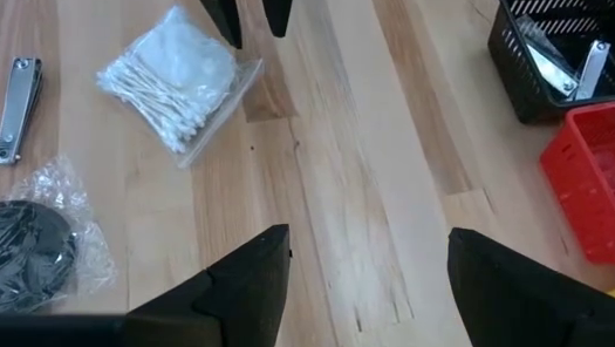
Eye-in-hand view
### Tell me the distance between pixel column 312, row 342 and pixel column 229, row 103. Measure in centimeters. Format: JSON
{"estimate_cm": 18}

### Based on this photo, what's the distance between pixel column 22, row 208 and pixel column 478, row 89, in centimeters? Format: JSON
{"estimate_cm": 35}

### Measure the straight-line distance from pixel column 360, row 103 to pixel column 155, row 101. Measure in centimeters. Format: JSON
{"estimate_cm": 15}

